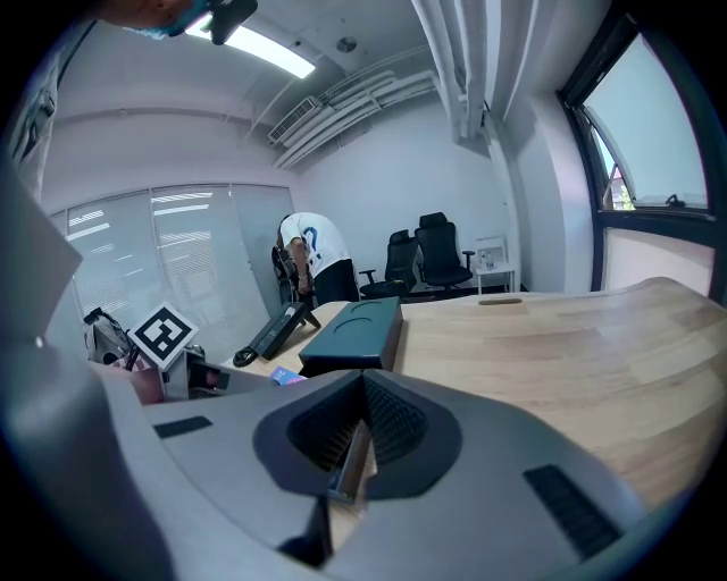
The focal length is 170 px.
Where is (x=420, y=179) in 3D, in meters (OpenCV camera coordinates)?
(0.764, -1.446, 2.039)

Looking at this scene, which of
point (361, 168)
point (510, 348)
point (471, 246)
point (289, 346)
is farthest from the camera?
point (361, 168)

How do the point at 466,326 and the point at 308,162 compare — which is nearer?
the point at 466,326

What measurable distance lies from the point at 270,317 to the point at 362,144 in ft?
10.20

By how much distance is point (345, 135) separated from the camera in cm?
229.4

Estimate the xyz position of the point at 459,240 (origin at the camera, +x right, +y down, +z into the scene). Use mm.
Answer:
(1260, -616, 2059)

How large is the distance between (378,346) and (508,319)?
1.013 ft

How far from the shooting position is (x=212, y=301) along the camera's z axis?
181.9 cm

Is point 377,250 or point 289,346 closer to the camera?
point 289,346

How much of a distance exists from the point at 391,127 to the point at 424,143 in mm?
576

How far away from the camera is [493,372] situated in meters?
0.21

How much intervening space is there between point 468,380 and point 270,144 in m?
4.03

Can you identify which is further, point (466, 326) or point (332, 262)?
point (332, 262)

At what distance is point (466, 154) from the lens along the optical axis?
5.465 ft

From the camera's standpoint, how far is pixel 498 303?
1.306ft

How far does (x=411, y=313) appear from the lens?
0.49 metres

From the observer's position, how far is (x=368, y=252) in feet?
9.00

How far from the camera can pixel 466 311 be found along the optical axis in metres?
0.41

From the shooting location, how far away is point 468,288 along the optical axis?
2188mm

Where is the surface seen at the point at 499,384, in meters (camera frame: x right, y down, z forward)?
(0.191, 0.139, 0.186)

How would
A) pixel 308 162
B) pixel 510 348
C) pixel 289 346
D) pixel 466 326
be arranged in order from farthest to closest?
pixel 308 162 → pixel 289 346 → pixel 466 326 → pixel 510 348

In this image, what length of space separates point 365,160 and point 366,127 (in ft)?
1.88

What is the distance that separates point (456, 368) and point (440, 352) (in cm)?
5.1
